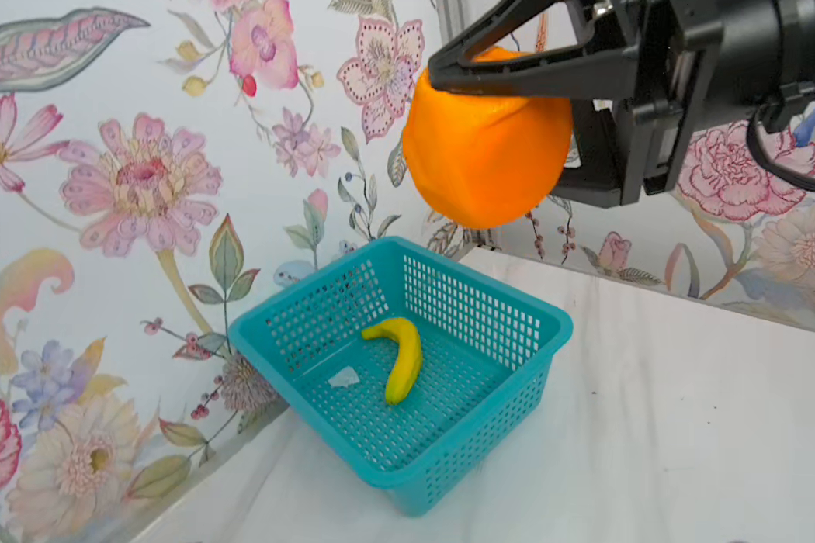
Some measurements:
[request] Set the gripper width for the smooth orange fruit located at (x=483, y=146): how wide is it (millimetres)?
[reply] about 70 millimetres
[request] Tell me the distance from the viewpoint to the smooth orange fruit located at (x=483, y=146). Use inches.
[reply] about 8.3 inches
